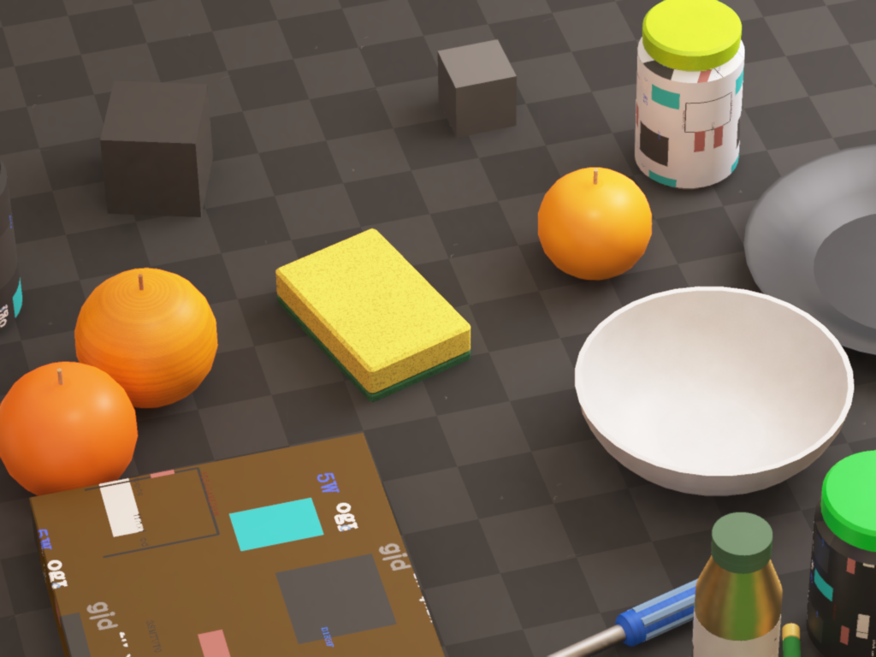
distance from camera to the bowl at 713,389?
6.6 ft
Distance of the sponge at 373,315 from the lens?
6.7 ft
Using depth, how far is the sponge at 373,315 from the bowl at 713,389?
0.7 ft
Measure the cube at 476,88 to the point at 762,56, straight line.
0.7 ft
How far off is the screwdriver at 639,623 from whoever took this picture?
6.1 ft
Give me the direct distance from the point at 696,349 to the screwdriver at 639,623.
0.7 ft
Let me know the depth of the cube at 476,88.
7.1 ft
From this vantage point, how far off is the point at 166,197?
7.0 ft
